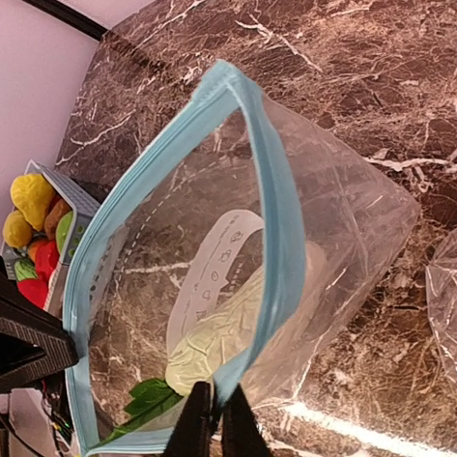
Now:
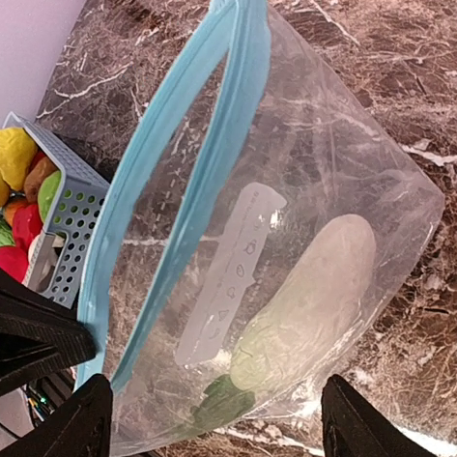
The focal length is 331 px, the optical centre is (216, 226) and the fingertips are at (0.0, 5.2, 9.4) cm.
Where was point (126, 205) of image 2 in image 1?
[109, 228]
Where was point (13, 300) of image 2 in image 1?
[15, 308]
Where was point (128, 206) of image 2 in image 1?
[111, 229]
